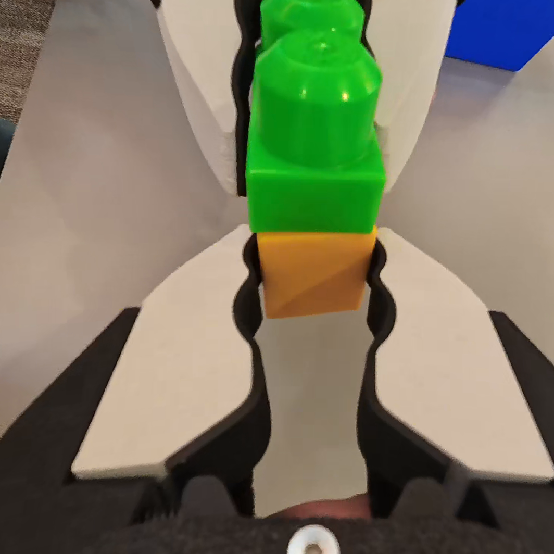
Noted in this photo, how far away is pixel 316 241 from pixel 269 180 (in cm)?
2.3

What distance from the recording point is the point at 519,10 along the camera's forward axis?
36.4cm

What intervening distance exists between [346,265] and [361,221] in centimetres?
1.7

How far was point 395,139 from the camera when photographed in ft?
0.38

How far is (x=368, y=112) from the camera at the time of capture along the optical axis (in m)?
0.09

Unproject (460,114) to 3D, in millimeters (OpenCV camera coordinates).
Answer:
(180, -159, 384)

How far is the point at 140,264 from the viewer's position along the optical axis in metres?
0.25

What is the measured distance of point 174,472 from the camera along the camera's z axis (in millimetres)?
65

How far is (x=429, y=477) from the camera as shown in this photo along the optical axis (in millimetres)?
65

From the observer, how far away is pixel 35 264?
24.1 cm

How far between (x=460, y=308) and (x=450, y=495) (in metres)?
0.04

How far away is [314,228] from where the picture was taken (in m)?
0.10

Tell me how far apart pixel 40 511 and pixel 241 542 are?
0.095 feet

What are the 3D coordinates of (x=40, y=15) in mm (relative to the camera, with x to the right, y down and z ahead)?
(-686, -781, 1297)

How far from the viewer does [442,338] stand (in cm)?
8.3

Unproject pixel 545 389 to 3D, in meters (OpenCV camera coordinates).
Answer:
(0.048, 0.020, 0.070)
